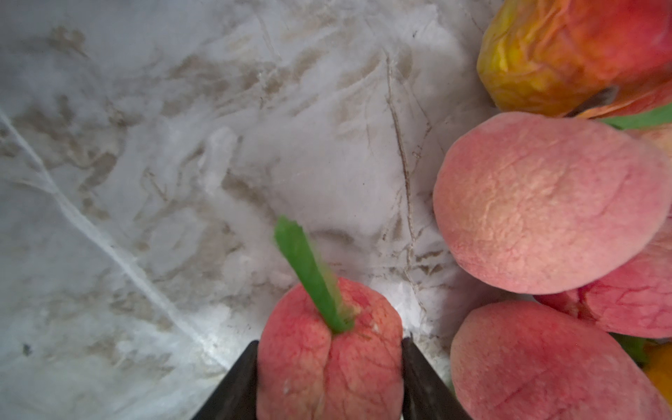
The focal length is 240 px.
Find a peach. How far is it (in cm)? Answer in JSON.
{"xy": [554, 193], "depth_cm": 7.1}
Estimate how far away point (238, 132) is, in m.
0.110
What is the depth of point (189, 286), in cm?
11.3
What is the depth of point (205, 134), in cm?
10.8
